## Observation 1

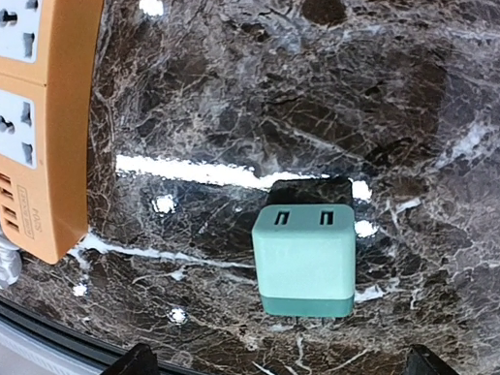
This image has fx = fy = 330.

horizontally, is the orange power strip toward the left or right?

Left

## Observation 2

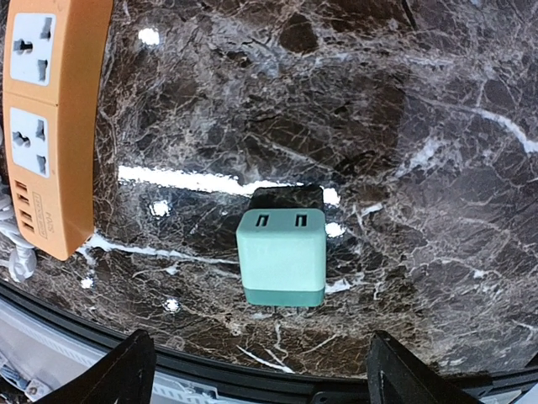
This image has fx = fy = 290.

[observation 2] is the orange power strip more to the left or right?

Left

